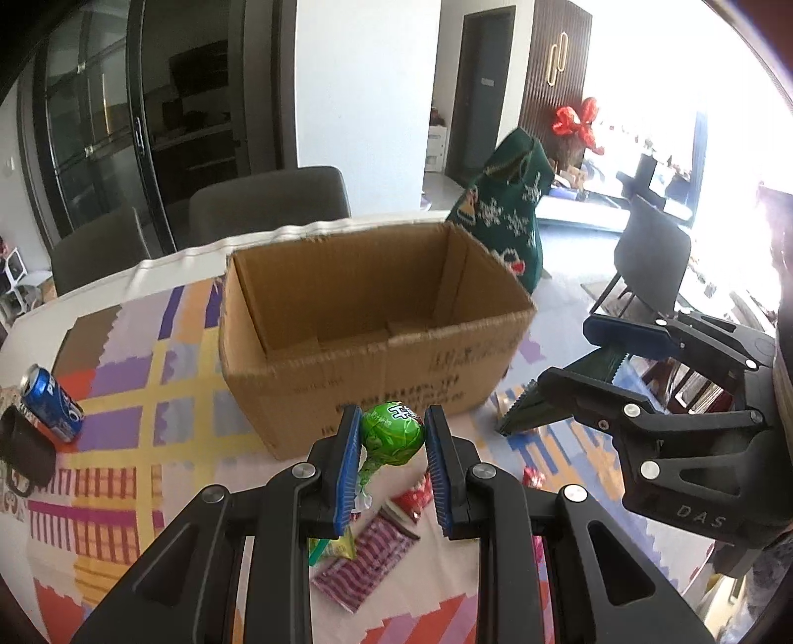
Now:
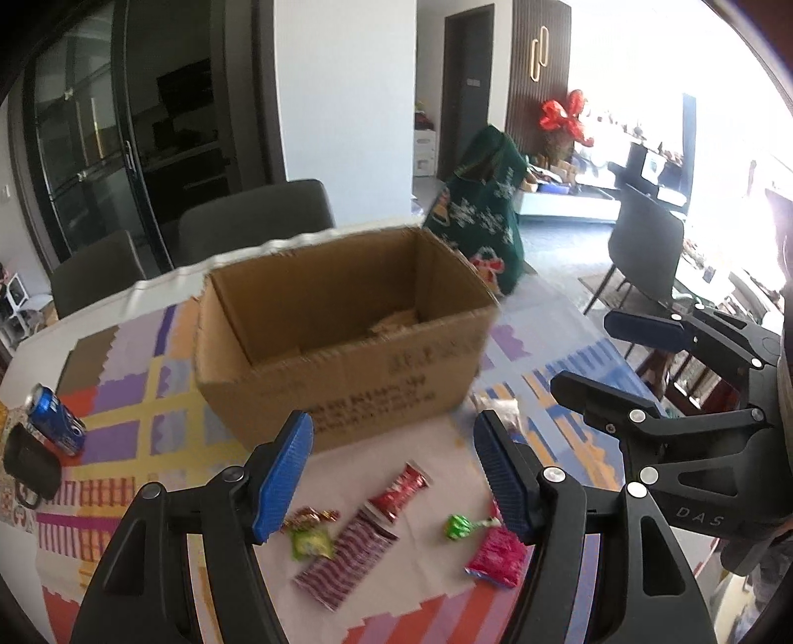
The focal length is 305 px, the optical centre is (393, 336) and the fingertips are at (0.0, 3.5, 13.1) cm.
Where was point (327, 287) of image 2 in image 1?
[354, 277]
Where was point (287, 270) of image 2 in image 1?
[315, 257]
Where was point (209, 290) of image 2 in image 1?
[231, 273]
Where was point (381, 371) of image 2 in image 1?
[421, 368]
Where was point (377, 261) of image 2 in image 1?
[408, 254]
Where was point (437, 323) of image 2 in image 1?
[482, 323]
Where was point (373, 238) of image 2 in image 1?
[406, 230]
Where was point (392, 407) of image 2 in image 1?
[422, 405]
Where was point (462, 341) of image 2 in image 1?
[500, 342]
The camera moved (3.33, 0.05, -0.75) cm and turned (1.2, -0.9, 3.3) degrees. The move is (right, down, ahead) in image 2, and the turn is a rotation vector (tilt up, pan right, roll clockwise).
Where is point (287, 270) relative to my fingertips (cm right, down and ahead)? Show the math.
Match in image 1: (315, 257)
Lens distortion: too large to triangulate
Estimated depth: about 29.4 cm
Right of the camera: about -10.8 cm
Down from the camera: about -6.8 cm
Offset = (right, down, depth) - fingertips = (-10.8, -6.8, 29.4) - (0.0, 3.5, 13.1) = (-10.8, -10.3, 16.3) cm
Between the fingers? no
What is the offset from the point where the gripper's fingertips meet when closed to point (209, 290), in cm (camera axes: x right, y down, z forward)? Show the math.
Match in image 1: (231, 273)
Lens distortion: too large to triangulate
Estimated depth: about 25.1 cm
Right of the camera: about -17.5 cm
Down from the camera: about -4.5 cm
Offset = (right, down, depth) - fingertips = (-17.5, -4.5, 25.1) - (0.0, 3.5, 13.1) = (-17.5, -8.0, 12.0) cm
Between the fingers? no
